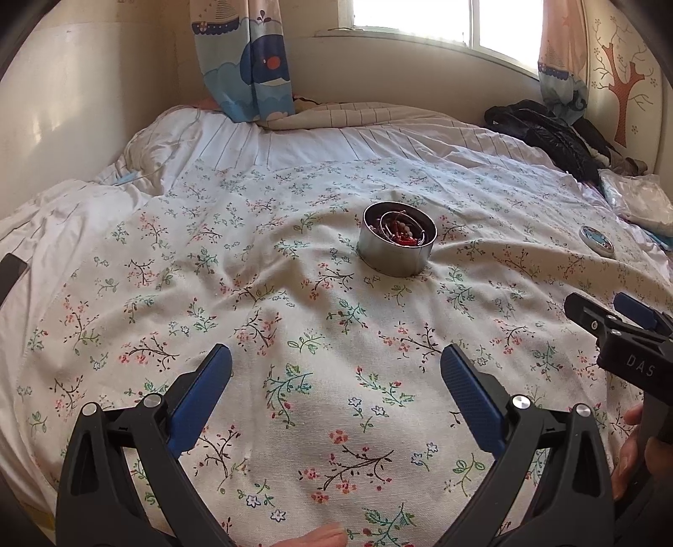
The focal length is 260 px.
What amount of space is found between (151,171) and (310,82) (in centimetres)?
77.2

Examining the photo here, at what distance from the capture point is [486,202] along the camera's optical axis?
0.42 m

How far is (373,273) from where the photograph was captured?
307mm

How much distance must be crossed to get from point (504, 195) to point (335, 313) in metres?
0.45

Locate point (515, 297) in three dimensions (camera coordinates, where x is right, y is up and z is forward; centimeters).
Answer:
(22.4, -2.9, 26.2)

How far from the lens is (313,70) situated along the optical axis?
84.9 cm

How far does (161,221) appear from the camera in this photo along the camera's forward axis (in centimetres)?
35.2

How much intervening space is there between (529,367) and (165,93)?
4.545 feet

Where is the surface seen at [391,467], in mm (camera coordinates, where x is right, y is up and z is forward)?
(37, -124, 130)

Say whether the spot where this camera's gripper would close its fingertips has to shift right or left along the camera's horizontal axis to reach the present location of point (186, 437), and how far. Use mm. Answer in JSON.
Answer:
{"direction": "left", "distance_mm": 48}

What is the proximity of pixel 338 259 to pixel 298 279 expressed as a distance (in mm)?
59

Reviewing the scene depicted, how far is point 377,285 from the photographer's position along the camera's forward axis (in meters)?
0.29

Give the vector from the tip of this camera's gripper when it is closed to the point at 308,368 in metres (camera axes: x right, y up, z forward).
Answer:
(-0.019, -0.038, 0.059)

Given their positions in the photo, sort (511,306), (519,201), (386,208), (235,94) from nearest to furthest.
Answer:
(511,306) < (386,208) < (519,201) < (235,94)

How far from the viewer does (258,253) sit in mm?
328

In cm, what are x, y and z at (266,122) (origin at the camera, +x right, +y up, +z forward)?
(-25.1, 55.9, 81.5)

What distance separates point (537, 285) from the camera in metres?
0.28

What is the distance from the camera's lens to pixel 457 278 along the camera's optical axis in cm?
30.4

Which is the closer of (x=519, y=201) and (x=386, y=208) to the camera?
(x=386, y=208)

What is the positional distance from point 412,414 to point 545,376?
0.15 meters

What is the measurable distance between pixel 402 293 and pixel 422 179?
0.33m

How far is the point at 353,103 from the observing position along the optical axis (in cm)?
87.7

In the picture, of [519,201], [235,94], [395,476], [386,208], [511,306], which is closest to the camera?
[395,476]

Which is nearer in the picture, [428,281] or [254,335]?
[254,335]

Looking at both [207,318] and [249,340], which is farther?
[207,318]

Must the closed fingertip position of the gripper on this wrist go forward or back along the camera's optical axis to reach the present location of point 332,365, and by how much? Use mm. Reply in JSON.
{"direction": "forward", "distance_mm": 76}

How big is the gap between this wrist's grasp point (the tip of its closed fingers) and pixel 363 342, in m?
0.11
